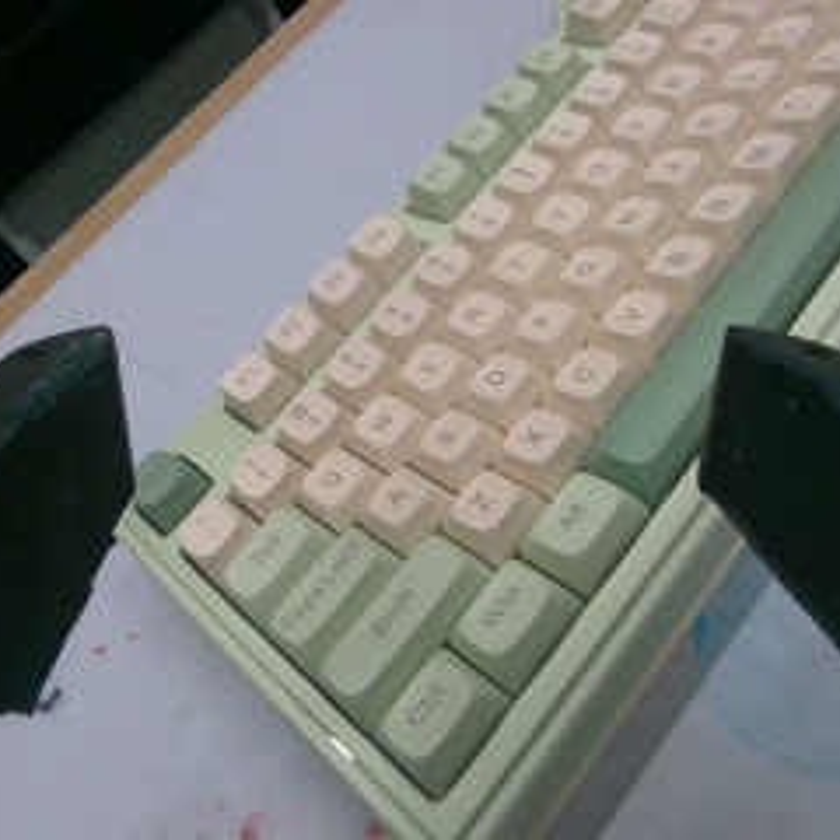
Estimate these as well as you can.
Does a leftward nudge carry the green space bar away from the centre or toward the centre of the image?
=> toward the centre
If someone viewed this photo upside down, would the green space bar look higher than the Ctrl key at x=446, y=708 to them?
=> no
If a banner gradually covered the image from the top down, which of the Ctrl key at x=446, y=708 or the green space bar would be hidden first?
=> the green space bar
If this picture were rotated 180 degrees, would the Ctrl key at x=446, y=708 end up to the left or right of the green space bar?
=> right
